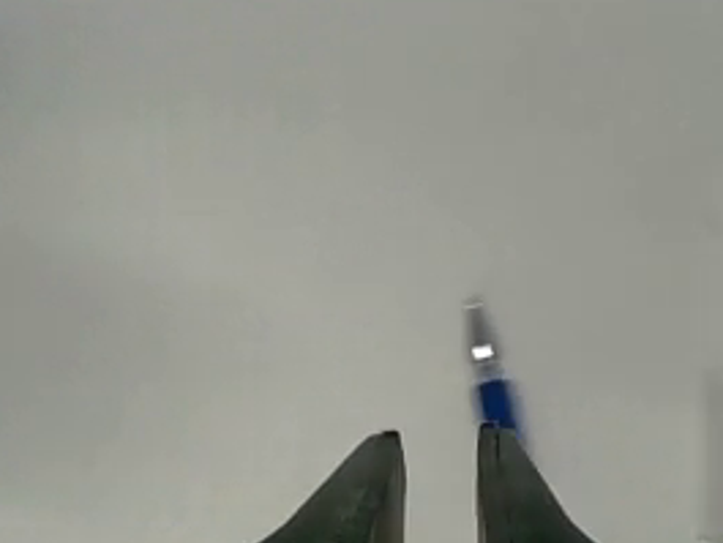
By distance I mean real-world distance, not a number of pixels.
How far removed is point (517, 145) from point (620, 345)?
6.6cm

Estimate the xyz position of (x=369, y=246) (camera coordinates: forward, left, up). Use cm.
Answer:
(32.5, -0.3, 0.7)

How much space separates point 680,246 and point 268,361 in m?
0.130

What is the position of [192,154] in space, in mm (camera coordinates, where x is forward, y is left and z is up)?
(363, 54, 38)

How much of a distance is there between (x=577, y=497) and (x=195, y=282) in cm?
14.3

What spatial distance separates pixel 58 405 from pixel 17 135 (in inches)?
3.97

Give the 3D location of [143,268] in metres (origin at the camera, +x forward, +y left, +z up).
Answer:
(0.365, 0.071, 0.001)

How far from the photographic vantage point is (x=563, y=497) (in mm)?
283

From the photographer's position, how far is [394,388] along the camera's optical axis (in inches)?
12.33

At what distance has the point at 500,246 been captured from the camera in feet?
1.001

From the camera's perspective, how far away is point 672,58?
0.954ft

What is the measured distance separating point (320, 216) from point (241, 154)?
0.038m

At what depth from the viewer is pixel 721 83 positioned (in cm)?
28.3

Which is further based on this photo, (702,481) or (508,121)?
(508,121)

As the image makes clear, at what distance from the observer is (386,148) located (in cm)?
32.8

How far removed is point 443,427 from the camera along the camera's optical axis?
304mm

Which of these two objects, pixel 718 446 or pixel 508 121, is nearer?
pixel 718 446

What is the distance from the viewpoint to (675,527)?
0.879 ft

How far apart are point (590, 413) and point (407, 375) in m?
0.056

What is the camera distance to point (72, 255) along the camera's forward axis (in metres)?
0.380
